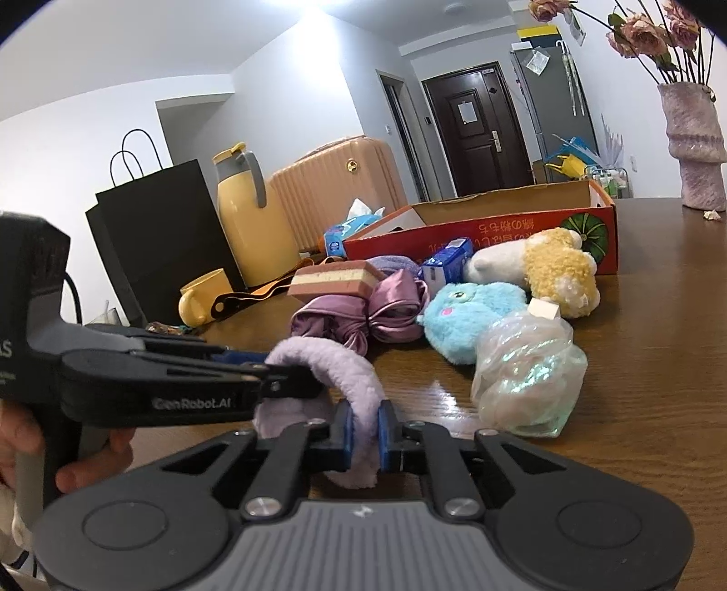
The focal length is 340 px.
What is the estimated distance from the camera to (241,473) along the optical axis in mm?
76

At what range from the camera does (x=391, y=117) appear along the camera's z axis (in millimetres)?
3178

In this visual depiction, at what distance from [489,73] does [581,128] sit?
88.18 inches

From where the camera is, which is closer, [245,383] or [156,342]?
[245,383]

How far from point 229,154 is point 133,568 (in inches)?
29.45

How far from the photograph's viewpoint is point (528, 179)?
402.0 centimetres

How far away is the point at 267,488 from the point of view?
0.206 ft

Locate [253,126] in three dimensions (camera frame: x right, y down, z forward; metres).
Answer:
(-1.220, -2.195, 3.064)

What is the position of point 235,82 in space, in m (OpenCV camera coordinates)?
(-1.468, -2.774, 2.852)

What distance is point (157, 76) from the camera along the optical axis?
83.71 inches

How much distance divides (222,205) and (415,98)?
4.397 metres

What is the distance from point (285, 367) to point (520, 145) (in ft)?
16.286

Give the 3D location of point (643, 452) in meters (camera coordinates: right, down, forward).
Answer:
(0.135, 0.060, 0.115)

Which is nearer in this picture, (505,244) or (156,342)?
(156,342)

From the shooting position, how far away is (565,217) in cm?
27.2

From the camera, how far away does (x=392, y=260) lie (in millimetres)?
349

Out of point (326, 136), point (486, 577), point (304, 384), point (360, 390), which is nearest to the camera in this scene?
point (486, 577)

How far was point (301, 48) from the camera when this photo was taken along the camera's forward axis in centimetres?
238.4

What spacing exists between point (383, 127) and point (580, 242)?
3380mm

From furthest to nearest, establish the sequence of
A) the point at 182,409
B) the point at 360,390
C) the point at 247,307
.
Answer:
the point at 247,307 → the point at 360,390 → the point at 182,409

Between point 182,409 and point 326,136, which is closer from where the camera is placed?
point 182,409

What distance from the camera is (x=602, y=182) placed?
1.477 m

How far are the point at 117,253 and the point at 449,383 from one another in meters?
0.601
